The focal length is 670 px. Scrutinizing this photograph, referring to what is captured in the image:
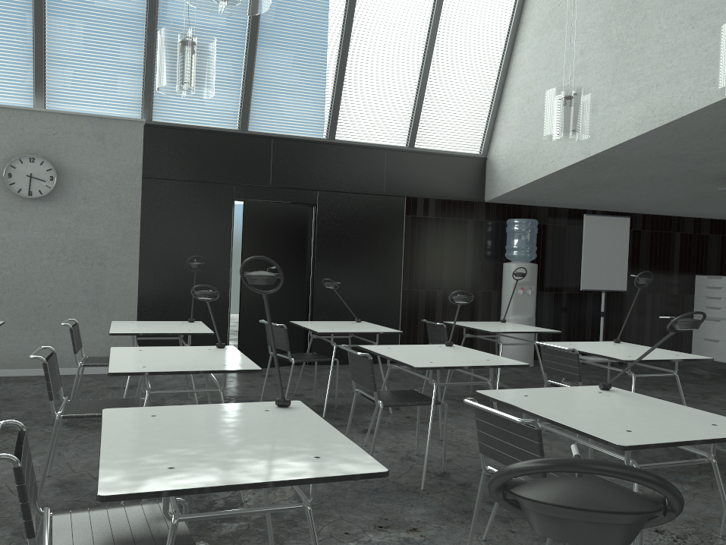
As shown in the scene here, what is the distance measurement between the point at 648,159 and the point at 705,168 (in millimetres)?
839

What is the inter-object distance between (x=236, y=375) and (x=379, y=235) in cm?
232

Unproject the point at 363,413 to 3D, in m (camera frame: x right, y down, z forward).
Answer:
(0.01, 1.11, 5.30)

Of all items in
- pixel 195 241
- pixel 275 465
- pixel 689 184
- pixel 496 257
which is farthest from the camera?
pixel 496 257

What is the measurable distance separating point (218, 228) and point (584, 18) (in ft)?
14.2

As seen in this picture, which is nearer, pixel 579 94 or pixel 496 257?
pixel 579 94

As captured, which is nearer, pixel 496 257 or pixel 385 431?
pixel 385 431

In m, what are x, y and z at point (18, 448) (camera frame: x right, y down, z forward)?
(-0.96, 0.49, 1.89)

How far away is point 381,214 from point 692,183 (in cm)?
354

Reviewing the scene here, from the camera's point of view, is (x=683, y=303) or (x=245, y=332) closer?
(x=245, y=332)

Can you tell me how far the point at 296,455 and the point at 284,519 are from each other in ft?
4.64

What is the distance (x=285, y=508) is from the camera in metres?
1.80

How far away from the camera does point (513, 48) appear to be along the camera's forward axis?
7.89 meters

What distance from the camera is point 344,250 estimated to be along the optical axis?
25.3ft

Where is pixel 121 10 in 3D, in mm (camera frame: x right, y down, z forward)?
(-2342, -2544, 6554)

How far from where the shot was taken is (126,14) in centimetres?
658

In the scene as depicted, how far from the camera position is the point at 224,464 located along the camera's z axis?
5.73ft

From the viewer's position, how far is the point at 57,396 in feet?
18.2

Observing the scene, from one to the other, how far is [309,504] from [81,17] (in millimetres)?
6096

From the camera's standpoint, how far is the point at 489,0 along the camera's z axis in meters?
7.67

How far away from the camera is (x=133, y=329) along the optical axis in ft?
15.9

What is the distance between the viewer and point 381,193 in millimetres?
7822

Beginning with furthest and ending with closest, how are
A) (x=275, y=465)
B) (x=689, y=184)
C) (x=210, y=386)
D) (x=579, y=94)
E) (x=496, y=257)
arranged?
1. (x=496, y=257)
2. (x=689, y=184)
3. (x=210, y=386)
4. (x=579, y=94)
5. (x=275, y=465)
